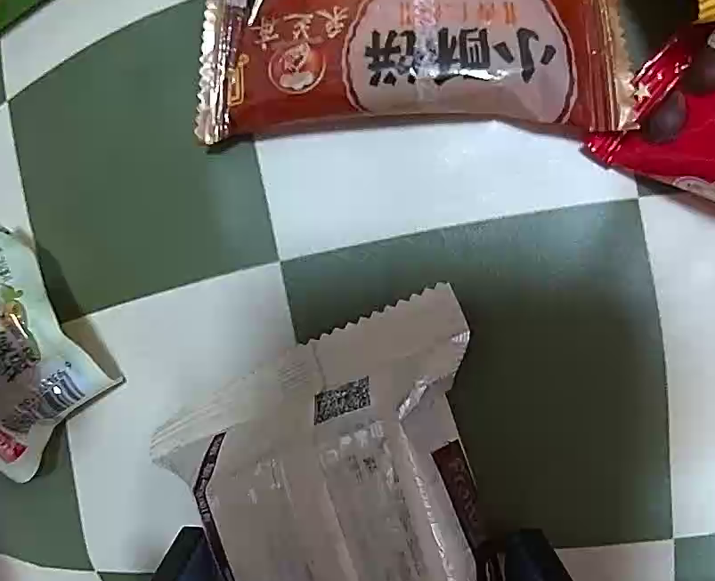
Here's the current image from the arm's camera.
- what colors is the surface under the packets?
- it's dark green and white.
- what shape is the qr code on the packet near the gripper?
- roughly square
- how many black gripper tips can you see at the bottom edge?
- two of them
- So how far away from us is pixel (616, 139) in this picture?
- 105 mm
